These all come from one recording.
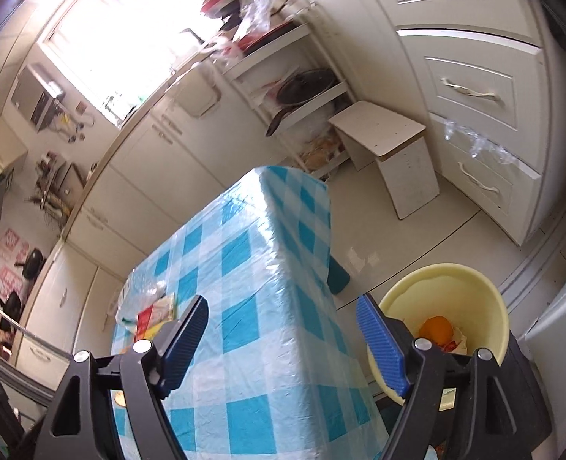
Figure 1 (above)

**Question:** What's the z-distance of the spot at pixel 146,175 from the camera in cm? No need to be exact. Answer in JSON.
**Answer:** {"answer_cm": 106}

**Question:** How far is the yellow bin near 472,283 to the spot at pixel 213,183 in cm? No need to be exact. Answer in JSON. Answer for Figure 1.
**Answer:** {"answer_cm": 117}

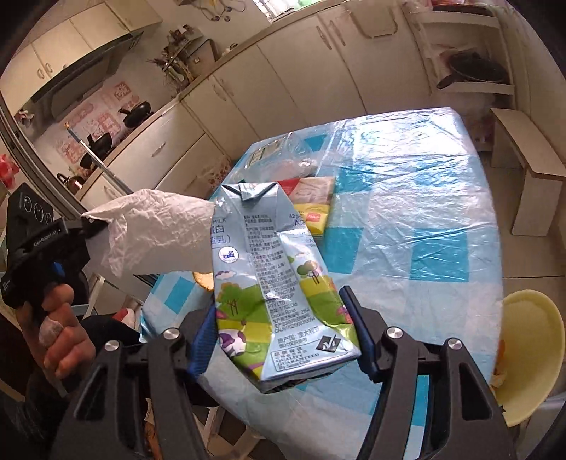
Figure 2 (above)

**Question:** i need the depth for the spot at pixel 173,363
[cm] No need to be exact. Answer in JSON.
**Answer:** {"answer_cm": 6}

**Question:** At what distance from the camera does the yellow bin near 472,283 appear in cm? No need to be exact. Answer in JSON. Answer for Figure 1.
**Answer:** {"answer_cm": 26}

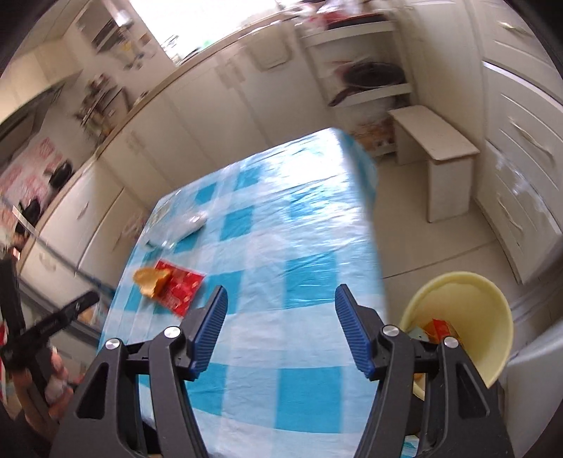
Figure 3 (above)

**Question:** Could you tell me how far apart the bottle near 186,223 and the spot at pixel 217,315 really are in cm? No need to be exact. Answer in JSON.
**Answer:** {"answer_cm": 26}

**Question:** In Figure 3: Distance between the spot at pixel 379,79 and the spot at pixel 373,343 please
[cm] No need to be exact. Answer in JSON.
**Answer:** {"answer_cm": 96}

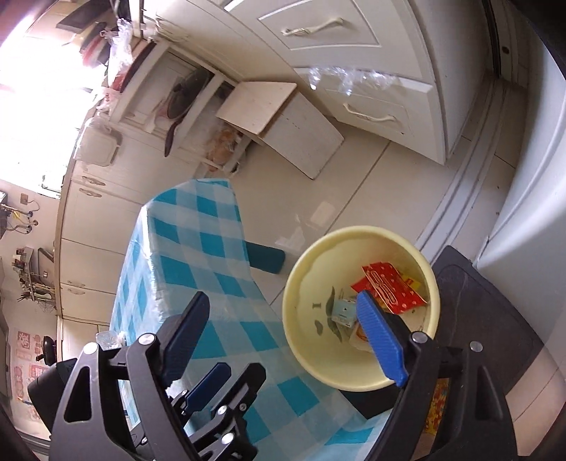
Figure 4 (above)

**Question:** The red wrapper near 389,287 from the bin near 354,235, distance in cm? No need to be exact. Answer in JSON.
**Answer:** {"answer_cm": 16}

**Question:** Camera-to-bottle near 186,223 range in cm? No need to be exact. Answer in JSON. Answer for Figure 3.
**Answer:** {"answer_cm": 32}

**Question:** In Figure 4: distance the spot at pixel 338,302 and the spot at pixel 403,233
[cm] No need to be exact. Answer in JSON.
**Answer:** {"answer_cm": 24}

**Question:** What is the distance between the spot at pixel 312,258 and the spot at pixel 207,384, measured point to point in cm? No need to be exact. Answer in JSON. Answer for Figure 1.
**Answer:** {"answer_cm": 32}

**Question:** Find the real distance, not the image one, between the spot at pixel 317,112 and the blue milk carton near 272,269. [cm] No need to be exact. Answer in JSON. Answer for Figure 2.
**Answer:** {"answer_cm": 120}

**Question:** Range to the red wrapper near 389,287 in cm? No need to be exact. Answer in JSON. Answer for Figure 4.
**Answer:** {"answer_cm": 36}

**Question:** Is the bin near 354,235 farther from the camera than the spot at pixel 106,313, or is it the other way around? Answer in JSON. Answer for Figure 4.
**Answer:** {"answer": "spot at pixel 106,313"}

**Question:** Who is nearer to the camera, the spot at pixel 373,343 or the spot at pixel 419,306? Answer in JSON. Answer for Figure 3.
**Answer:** {"answer": "spot at pixel 373,343"}

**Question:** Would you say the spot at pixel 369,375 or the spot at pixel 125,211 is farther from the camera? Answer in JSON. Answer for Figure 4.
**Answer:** {"answer": "spot at pixel 125,211"}

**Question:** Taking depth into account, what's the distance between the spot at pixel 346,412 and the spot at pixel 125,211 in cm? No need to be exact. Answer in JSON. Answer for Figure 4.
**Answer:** {"answer_cm": 125}

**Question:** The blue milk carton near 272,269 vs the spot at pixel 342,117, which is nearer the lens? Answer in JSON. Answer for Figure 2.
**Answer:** {"answer": "blue milk carton near 272,269"}

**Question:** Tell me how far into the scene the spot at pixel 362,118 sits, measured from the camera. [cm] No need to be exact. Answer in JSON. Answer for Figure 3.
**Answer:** {"answer_cm": 78}

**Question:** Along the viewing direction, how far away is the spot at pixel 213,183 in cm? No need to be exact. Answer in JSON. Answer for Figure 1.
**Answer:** {"answer_cm": 118}

